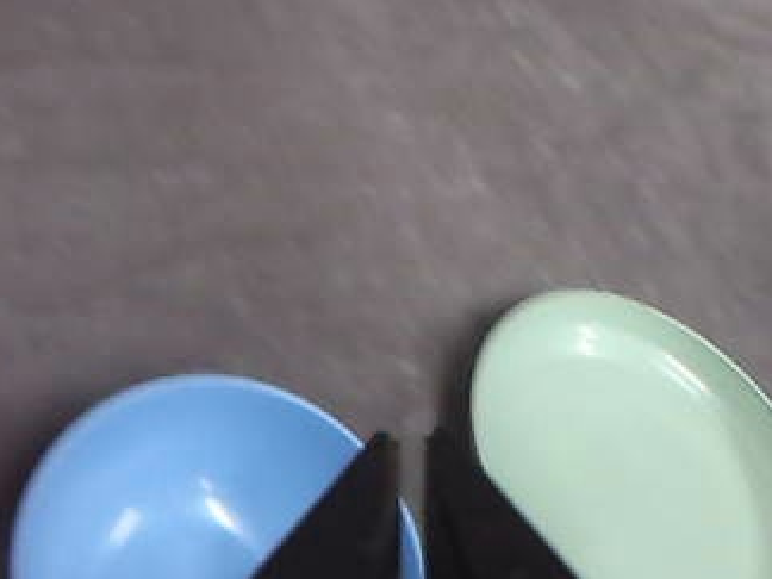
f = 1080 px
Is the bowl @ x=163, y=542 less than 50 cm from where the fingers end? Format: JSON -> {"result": true}
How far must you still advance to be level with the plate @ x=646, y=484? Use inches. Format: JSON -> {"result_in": 13.0}
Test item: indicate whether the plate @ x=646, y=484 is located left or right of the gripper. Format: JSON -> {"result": "right"}
